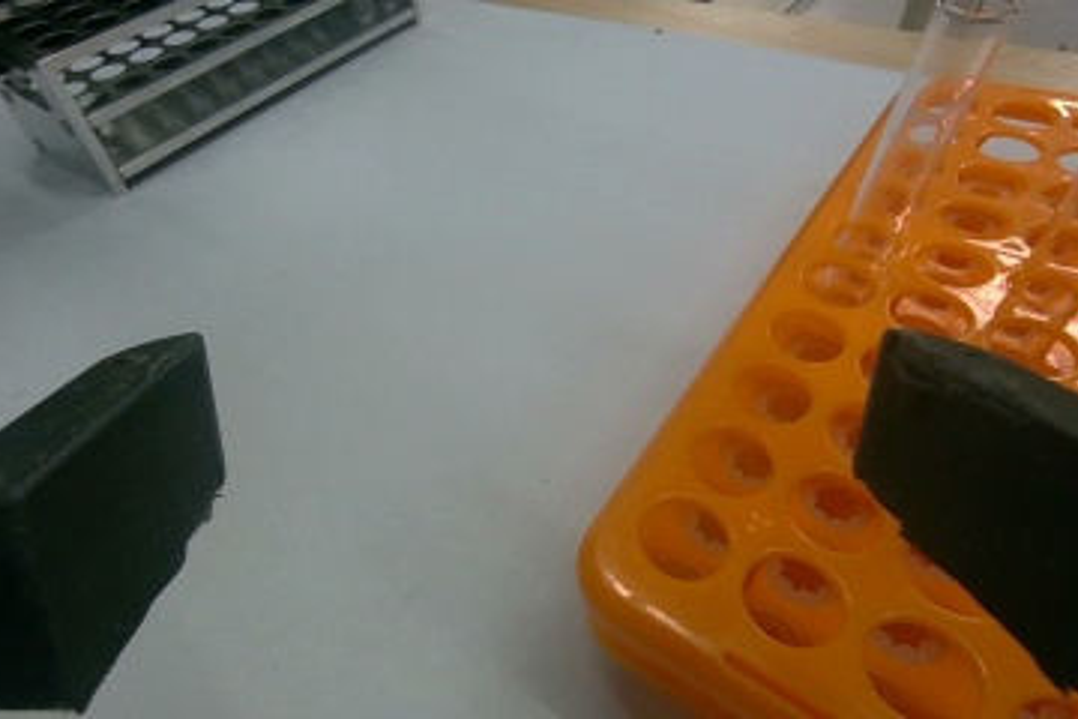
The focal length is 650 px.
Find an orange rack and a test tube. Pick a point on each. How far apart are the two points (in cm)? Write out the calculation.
Orange rack: pixel (771, 603), depth: about 12.8 cm
Test tube: pixel (965, 31), depth: about 13.3 cm
Offset in the image plane: about 12.4 cm
Depth offset = 13.3 - 12.8 = 0.5 cm
Straight-line distance = sqrt(offset in the image plane^2 + depth offset^2) = sqrt(12.4^2 + 0.5^2) = 12.4 cm
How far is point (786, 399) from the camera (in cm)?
15.9
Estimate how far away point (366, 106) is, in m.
0.382
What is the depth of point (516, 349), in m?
0.243
